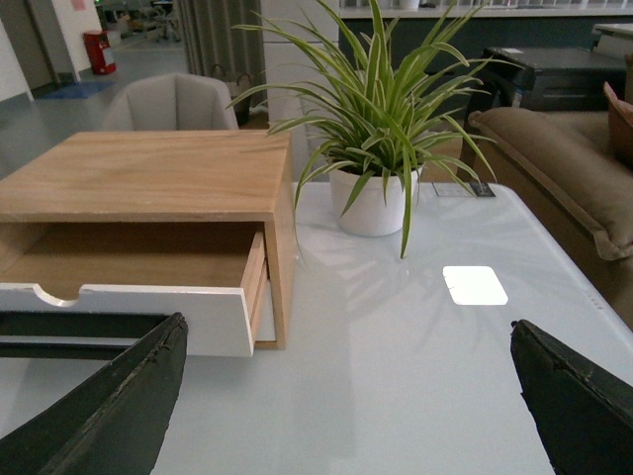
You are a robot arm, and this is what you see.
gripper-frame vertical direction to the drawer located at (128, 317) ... down
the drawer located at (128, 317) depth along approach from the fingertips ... 7.1 inches
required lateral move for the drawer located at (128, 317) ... left
